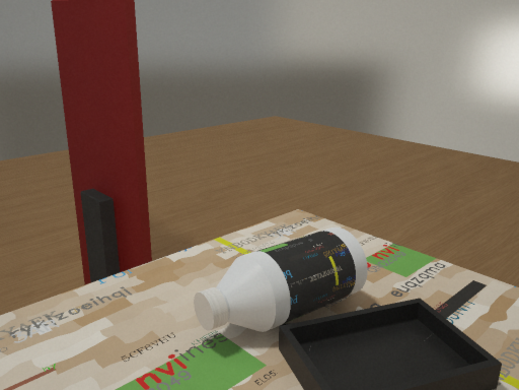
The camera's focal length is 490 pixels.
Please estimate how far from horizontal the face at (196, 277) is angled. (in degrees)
0 deg
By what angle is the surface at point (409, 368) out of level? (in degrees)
0 deg
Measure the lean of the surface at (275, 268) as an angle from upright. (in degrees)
58 deg
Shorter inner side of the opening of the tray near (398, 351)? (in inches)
3.1 inches
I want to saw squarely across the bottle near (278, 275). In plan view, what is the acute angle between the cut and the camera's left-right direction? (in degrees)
53 deg
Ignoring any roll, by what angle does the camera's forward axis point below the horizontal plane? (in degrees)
19 deg
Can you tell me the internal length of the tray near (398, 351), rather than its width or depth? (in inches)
4.6 inches
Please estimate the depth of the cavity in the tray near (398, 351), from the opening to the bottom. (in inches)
0.6 inches
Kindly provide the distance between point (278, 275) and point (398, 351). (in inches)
4.2 inches
